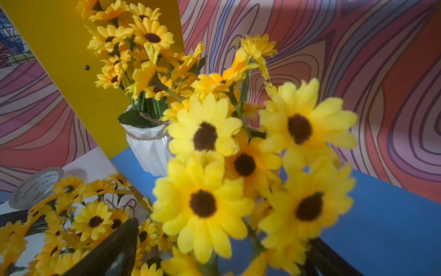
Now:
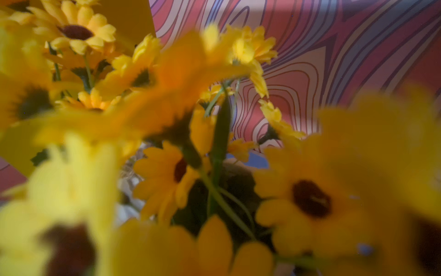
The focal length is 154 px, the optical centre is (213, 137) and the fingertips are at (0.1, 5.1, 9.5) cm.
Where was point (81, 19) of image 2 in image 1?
[153, 29]
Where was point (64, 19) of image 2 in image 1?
[145, 29]
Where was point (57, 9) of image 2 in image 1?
[141, 23]
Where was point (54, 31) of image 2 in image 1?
[143, 38]
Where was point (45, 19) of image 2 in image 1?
[137, 30]
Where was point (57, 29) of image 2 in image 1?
[144, 37]
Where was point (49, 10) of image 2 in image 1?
[138, 24]
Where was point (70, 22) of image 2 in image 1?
[148, 31]
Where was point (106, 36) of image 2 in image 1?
[168, 40]
